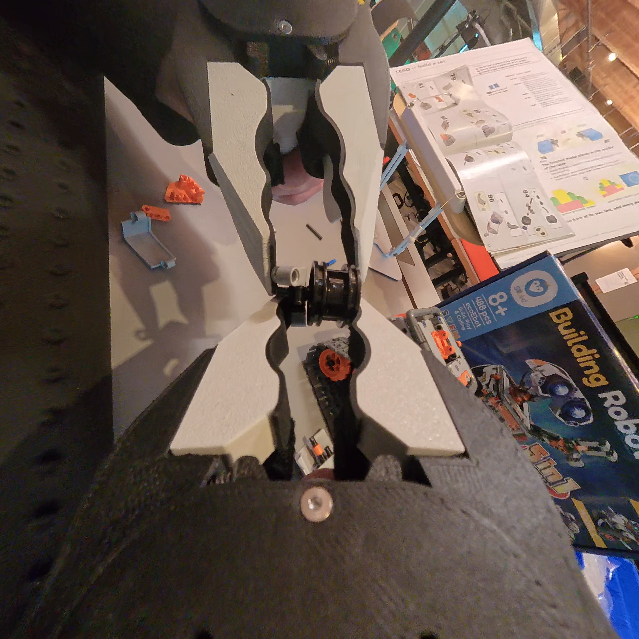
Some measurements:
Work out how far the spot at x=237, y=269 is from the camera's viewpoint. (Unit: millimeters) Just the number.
281
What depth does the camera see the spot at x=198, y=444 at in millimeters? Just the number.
63
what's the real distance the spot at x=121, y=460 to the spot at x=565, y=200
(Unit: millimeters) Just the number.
557
